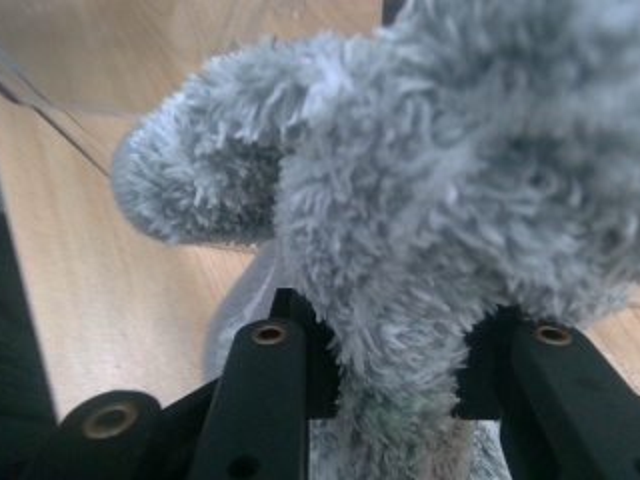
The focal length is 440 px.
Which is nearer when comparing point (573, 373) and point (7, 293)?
point (573, 373)

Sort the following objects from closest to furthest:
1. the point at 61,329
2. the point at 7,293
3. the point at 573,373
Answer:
the point at 573,373 → the point at 61,329 → the point at 7,293

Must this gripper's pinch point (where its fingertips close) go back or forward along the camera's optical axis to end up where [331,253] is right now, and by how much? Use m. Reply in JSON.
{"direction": "back", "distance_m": 0.041}

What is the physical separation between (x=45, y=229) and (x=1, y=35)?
0.410ft

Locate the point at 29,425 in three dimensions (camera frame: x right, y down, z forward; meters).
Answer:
(-0.157, 0.100, 0.243)

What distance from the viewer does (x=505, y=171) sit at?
0.060 metres

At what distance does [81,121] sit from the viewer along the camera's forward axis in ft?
0.674

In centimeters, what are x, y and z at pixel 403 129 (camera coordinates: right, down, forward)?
(1.2, -1.6, 6.1)

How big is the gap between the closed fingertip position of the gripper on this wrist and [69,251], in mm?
134

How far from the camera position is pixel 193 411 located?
0.066 metres

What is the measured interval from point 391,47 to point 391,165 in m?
0.018

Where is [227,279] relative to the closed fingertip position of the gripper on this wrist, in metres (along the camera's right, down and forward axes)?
(-0.050, 0.008, 0.055)

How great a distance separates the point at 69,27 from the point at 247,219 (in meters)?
0.216

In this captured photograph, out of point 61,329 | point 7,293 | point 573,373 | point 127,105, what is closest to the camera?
point 573,373

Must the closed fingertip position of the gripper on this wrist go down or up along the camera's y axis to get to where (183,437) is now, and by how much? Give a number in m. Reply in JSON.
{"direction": "down", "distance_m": 0.022}

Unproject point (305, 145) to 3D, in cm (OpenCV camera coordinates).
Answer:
(-0.2, -1.5, 7.1)

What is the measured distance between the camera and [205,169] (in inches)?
3.10

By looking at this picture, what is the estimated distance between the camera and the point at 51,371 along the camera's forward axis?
0.524 feet

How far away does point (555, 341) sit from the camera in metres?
0.068

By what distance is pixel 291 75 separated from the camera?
7.0cm

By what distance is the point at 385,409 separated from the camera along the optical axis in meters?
0.075

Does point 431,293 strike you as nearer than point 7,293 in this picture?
Yes

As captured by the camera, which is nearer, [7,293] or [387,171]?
[387,171]

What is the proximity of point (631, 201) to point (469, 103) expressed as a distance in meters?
0.026

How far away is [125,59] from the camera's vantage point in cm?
21.9

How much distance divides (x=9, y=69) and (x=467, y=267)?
253mm
